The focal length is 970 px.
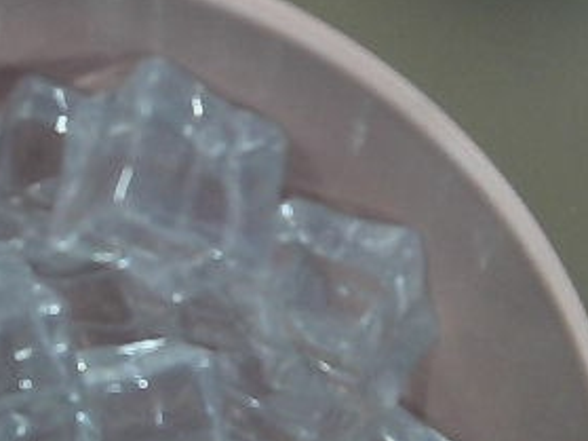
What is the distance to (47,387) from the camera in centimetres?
14.1

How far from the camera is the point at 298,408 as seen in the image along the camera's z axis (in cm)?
15.4

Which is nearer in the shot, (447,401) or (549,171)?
(447,401)

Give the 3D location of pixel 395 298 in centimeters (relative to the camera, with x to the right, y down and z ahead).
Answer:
(1.4, 1.1, 14.4)

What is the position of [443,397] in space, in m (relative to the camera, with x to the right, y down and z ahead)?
(0.023, 0.028, 0.159)

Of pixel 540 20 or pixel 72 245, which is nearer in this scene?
pixel 72 245

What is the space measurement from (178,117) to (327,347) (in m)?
0.04

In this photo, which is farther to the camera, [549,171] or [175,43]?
[549,171]

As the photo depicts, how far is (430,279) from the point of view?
144 mm

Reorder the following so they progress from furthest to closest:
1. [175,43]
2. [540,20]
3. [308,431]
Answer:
[540,20], [308,431], [175,43]

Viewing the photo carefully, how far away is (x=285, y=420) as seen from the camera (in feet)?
0.51

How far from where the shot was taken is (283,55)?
0.11 metres

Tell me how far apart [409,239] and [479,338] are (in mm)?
20

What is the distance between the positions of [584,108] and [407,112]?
173 mm

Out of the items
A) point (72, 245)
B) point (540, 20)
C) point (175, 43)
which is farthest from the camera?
point (540, 20)

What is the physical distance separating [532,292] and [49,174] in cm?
6.6

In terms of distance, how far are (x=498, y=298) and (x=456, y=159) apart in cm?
2.7

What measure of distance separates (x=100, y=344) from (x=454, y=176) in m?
0.06

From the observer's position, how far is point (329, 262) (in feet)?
0.47

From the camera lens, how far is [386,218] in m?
0.14

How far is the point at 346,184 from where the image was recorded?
135 mm

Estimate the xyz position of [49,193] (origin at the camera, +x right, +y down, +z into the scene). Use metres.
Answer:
(-0.033, -0.004, 0.130)

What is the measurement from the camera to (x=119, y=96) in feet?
0.40
